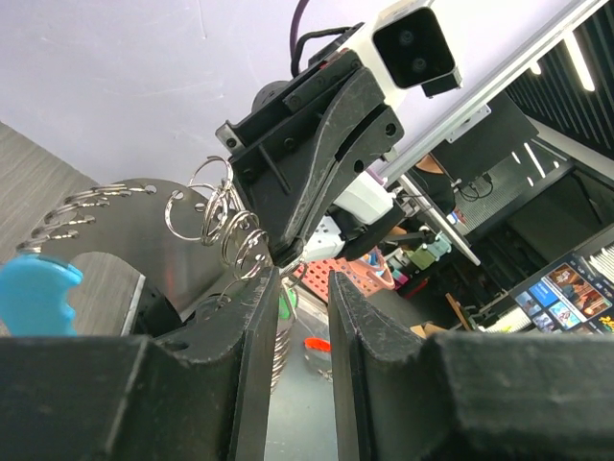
how much do we shift the wrist sideways to center the fingers on the flat metal crescent near column 144, row 230
I need it in mm.
58 millimeters to the left

Along the gripper's pointing direction, how far is the fingertip plane from the flat metal crescent near column 144, row 230 in mm?
Around 7 millimeters

